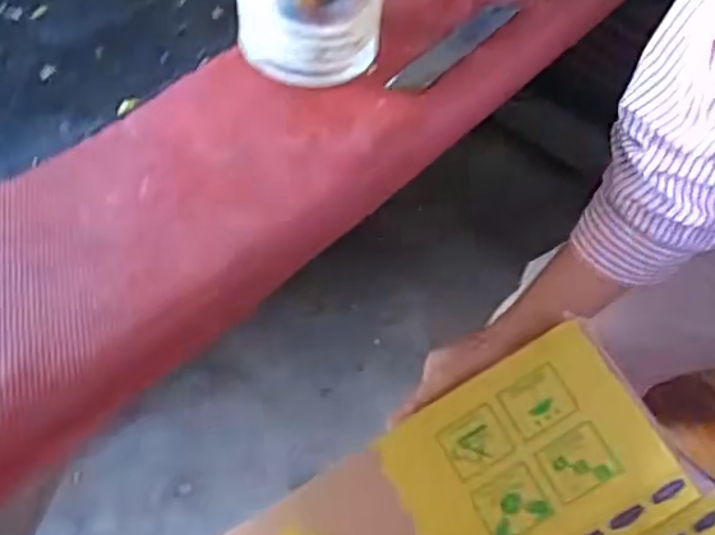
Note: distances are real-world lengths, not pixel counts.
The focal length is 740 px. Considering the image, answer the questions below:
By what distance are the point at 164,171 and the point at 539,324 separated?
0.907 feet

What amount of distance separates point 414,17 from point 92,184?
7.88 inches

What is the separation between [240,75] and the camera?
376 mm

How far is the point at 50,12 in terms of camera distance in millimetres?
396

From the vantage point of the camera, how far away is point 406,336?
3.517 feet

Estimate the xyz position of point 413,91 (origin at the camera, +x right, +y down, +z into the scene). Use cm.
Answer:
(2.9, -9.2, 38.1)

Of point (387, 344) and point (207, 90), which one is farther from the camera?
point (387, 344)

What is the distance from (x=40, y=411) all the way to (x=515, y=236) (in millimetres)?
879

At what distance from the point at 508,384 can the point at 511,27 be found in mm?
209

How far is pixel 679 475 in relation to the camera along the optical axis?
1.272 feet

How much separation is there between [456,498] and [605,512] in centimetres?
8.2

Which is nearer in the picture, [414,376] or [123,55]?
[123,55]

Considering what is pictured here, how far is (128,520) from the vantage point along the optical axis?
90.1 cm

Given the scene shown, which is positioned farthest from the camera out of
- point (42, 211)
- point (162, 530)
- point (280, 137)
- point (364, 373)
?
point (364, 373)

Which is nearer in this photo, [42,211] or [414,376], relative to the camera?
[42,211]

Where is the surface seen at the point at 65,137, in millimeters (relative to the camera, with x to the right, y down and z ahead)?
(-138, -62, 353)

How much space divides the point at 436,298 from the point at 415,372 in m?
0.11

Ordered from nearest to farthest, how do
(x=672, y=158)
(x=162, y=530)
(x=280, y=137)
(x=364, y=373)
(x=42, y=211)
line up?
(x=42, y=211), (x=280, y=137), (x=672, y=158), (x=162, y=530), (x=364, y=373)

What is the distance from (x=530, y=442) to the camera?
0.42 metres

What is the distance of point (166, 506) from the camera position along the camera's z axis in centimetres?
91.9

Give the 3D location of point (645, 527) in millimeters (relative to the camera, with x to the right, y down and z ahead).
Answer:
(152, 137, 387)

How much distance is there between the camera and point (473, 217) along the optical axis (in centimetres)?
105.8

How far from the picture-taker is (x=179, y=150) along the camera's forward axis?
1.136ft
